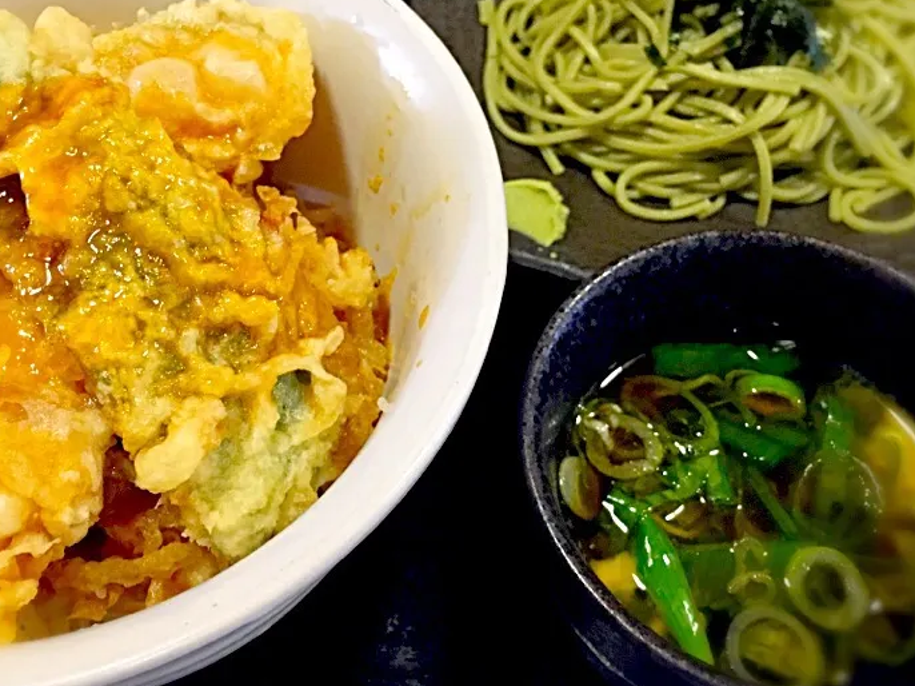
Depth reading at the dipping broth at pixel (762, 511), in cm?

30.8 cm.

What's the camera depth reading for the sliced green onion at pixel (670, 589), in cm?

28.9 cm.

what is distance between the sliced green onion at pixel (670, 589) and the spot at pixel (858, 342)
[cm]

7.6 cm.

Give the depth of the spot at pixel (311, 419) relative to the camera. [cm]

26.7 cm.

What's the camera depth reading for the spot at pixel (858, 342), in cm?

31.4 cm.

